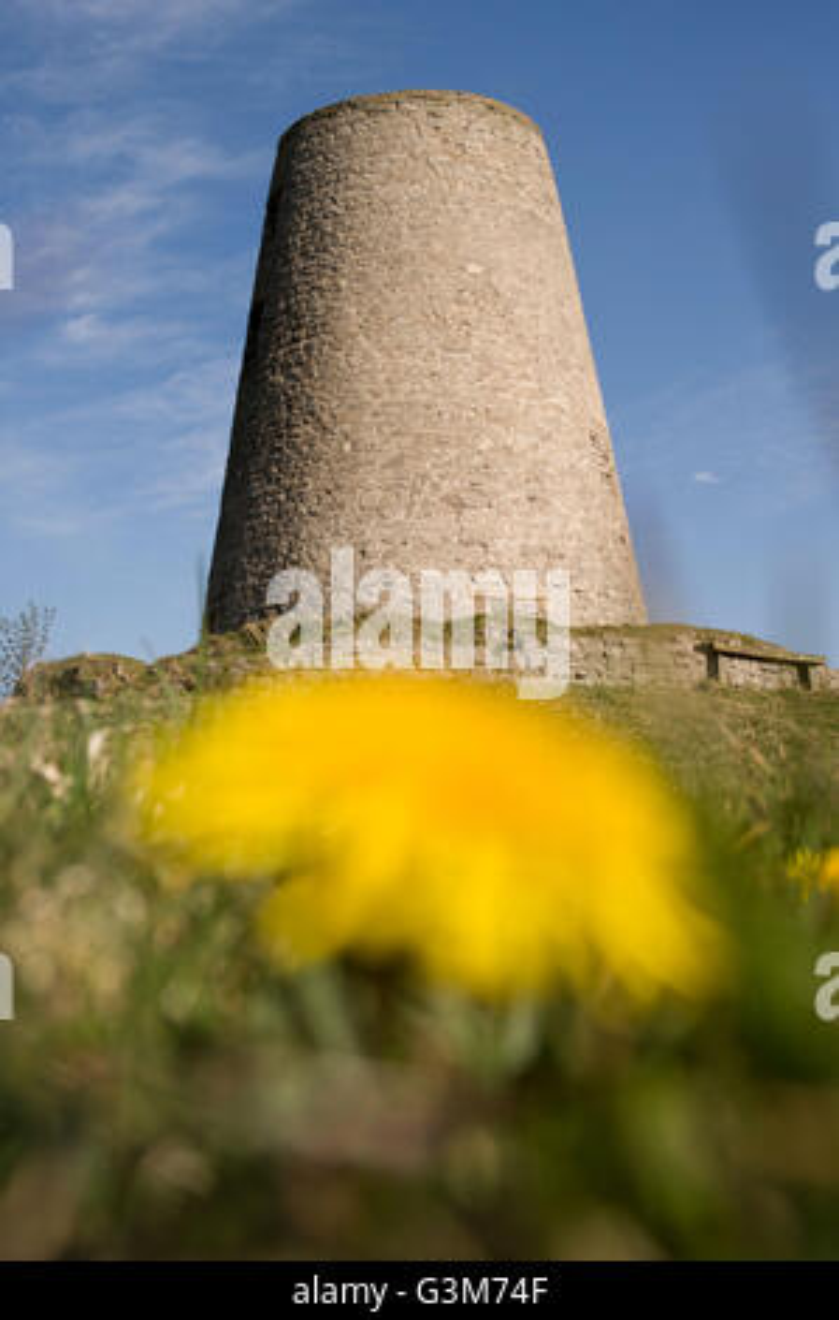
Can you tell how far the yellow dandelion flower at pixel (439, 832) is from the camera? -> About 12.1 cm from the camera.
